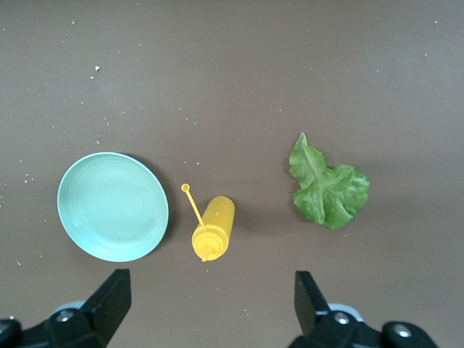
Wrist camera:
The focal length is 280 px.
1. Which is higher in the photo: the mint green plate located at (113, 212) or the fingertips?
the mint green plate located at (113, 212)
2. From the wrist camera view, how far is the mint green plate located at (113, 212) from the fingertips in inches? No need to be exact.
16 in
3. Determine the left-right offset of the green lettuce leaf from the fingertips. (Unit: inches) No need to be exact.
right 7 in
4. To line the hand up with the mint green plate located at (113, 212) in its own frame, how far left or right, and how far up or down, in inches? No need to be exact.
left 8 in, then down 2 in
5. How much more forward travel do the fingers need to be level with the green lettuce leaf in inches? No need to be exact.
12 in
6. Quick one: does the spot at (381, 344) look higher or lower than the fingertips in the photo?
lower
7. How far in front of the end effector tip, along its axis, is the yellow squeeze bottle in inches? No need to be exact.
7 in
